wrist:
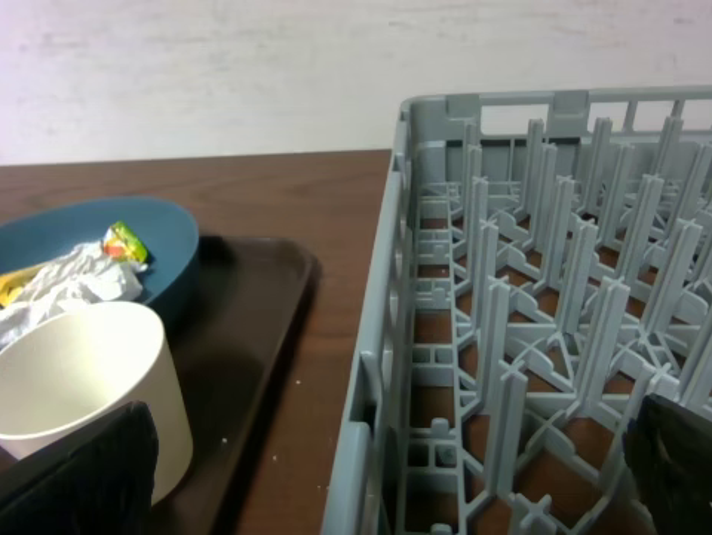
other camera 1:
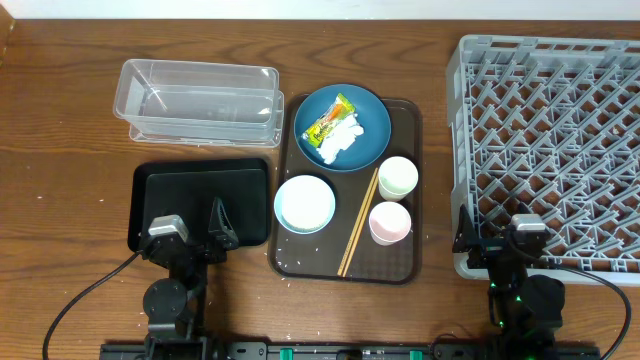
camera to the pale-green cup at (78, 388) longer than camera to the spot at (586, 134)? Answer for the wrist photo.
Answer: Nope.
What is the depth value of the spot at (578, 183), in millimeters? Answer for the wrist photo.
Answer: ~440 millimetres.
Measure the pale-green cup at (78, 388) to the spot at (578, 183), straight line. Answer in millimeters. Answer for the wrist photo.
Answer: ~423 millimetres.
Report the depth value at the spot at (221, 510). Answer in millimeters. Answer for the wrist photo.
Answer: ~240 millimetres.
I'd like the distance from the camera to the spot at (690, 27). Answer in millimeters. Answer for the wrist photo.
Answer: ~483 millimetres.
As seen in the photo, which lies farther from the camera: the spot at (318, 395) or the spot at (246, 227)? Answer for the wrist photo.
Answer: The spot at (246, 227).
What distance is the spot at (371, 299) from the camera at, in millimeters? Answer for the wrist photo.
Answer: ~206 millimetres.
